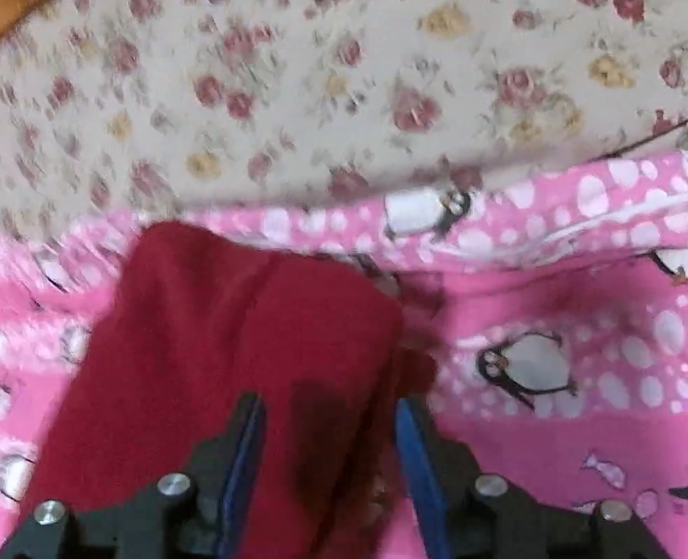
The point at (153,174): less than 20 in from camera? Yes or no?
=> Yes.
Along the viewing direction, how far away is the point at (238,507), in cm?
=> The depth is 7.6 cm.
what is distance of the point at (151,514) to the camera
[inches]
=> It's roughly 2.5 in from the lens.
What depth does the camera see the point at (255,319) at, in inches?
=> That's 7.3 in.
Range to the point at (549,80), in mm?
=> Maybe 198 mm.
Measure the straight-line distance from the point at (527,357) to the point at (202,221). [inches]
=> 8.3 in or so.
